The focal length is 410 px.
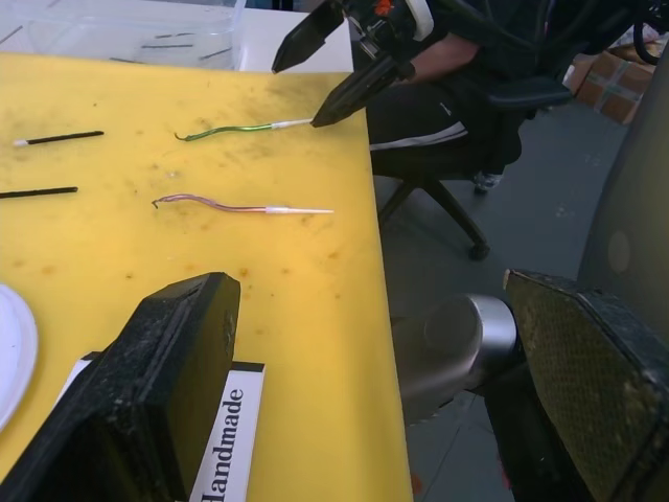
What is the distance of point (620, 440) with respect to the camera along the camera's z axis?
63 mm

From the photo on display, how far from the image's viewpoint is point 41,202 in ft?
0.880

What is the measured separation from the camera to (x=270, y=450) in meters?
0.177

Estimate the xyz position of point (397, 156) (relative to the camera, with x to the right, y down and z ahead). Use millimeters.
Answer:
(129, -194, 891)

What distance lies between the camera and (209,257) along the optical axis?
249 millimetres

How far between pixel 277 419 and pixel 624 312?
0.154 m

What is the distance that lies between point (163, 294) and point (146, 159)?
26.5 cm

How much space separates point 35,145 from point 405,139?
69.1cm

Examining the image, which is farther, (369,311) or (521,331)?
(369,311)

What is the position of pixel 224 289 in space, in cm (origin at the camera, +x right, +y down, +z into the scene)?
(-2.4, 0.9, 8.9)

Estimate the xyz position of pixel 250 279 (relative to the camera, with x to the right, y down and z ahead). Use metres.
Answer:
(-0.050, 0.019, 0.240)

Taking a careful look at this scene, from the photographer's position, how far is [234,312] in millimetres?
97

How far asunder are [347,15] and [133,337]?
0.326m

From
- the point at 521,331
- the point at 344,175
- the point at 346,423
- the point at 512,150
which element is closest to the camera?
the point at 521,331

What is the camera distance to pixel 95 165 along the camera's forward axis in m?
0.297

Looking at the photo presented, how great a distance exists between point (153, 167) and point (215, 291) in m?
0.256

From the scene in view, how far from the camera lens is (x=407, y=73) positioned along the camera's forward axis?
332mm

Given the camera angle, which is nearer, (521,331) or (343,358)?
(521,331)

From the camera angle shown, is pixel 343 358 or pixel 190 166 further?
pixel 190 166

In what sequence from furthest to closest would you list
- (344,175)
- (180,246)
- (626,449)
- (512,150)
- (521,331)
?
(512,150)
(344,175)
(180,246)
(521,331)
(626,449)

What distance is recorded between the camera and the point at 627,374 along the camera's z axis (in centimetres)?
6.2

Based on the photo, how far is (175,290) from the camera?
0.081 meters

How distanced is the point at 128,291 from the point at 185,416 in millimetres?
188
